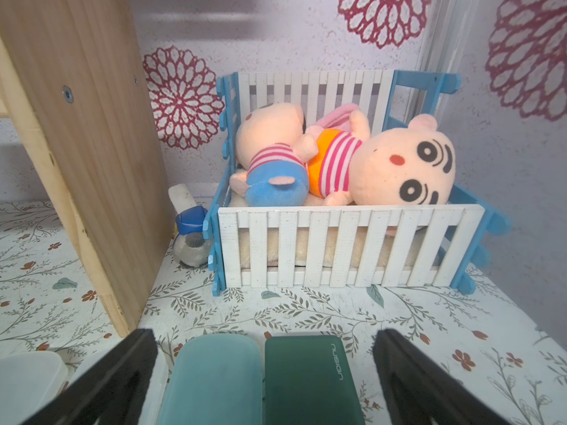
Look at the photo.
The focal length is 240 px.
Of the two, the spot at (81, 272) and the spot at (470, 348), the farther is the spot at (81, 272).
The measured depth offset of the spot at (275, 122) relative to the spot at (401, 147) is 5.5 cm.
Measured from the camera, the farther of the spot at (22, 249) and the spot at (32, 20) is the spot at (22, 249).
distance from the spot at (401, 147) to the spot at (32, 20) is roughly 31.5 cm
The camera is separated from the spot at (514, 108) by 32.7 cm.
